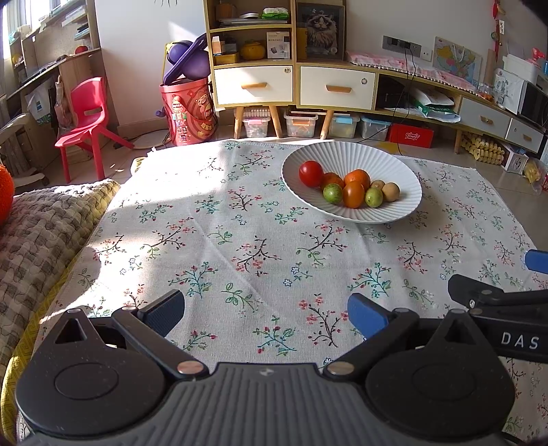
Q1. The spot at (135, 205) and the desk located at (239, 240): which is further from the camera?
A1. the spot at (135, 205)

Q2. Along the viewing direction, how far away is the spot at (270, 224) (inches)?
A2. 13.0 in

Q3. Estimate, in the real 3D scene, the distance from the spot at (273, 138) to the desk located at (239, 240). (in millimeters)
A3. 1066 mm

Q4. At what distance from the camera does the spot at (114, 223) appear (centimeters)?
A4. 33.3 cm

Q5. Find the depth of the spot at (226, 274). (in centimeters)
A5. 27.8 cm

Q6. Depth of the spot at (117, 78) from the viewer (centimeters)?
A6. 117.8 cm

